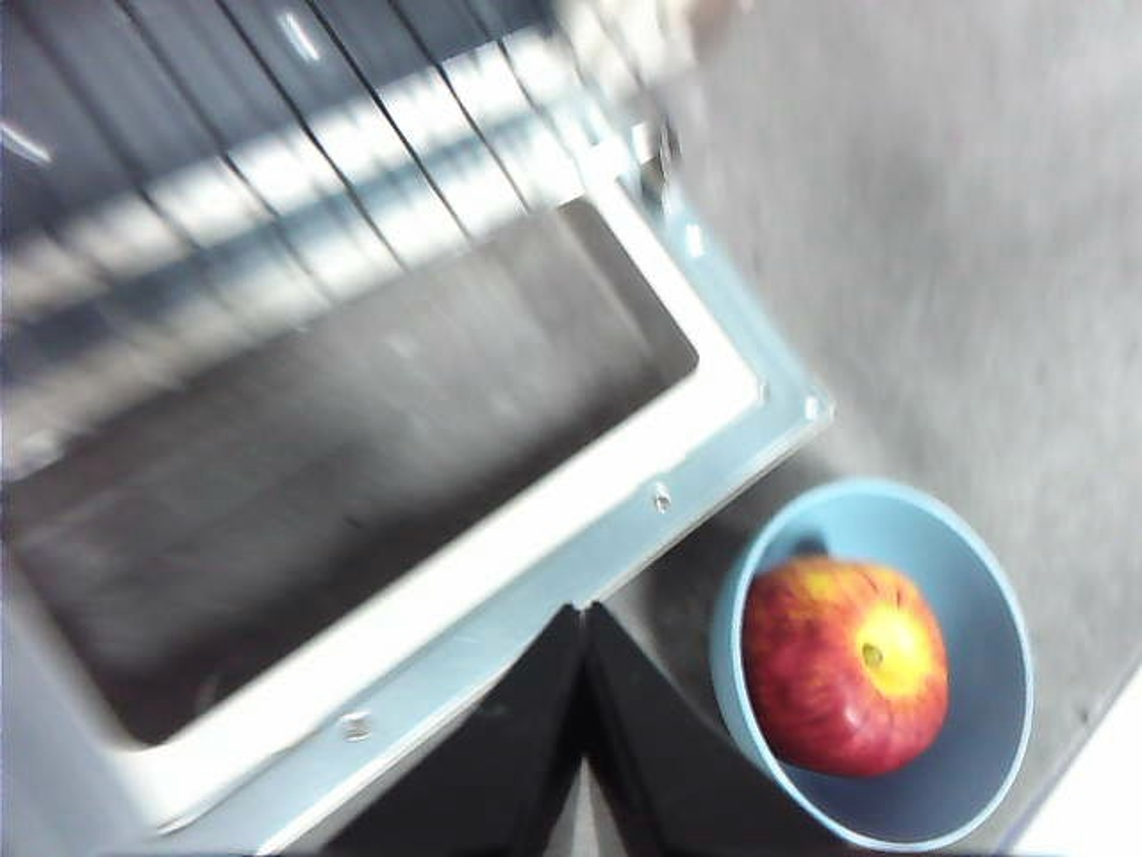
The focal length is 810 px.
I need the image direction: is the blue bowl @ (925, 804) up or down from the apple in this shot? Answer: down
Does the apple measure under 4 cm across? (yes/no) Answer: No.
